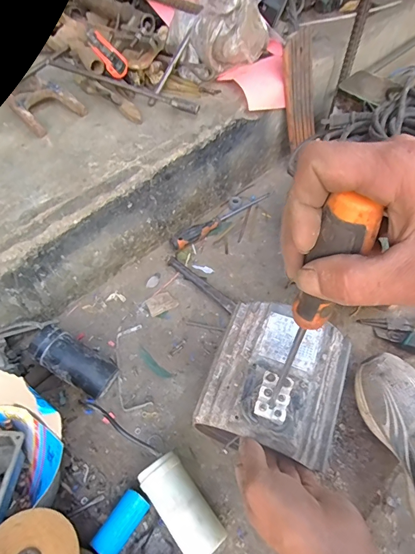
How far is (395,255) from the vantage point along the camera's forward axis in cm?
17.3

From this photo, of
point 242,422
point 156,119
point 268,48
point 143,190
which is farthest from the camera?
point 268,48

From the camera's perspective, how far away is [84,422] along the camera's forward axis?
21.18 inches

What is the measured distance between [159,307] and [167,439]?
21.5cm

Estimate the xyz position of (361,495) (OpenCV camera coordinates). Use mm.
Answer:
(211, 298, 500)

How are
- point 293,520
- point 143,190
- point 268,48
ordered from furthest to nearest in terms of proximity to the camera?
point 268,48 > point 143,190 > point 293,520

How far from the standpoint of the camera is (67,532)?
1.292 feet

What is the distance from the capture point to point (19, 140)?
62.3cm

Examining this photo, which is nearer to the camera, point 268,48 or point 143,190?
point 143,190

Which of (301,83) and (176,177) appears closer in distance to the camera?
(176,177)

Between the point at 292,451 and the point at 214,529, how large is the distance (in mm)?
160

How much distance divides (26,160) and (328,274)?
576mm

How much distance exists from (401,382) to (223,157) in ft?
1.558

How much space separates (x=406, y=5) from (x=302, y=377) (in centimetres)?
99.2

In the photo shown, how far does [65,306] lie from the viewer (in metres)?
0.627

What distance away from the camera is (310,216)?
0.189 metres

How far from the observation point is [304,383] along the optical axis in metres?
0.394

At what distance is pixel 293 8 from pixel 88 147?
1.841 feet

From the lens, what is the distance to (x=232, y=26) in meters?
0.646

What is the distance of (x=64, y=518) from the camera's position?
1.317 feet

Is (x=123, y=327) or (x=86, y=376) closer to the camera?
(x=86, y=376)

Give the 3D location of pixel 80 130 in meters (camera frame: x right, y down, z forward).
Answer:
(-0.220, -0.253, 0.634)

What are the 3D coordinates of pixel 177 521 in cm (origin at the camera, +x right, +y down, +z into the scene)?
(-3.5, 29.0, 43.4)
